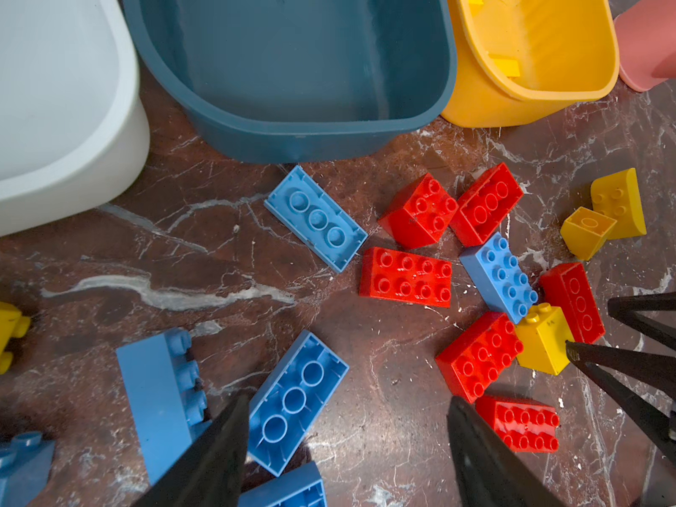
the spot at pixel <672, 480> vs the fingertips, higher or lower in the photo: lower
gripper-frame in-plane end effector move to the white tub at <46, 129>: left: 15.5 centimetres / up: 7.5 centimetres
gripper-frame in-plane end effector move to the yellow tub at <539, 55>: right: 19.3 centimetres / up: 12.5 centimetres
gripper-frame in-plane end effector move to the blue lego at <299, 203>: left: 2.9 centimetres / up: 3.1 centimetres
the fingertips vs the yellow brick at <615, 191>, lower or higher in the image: lower
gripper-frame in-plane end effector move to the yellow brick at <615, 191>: right: 27.1 centimetres / up: 1.2 centimetres
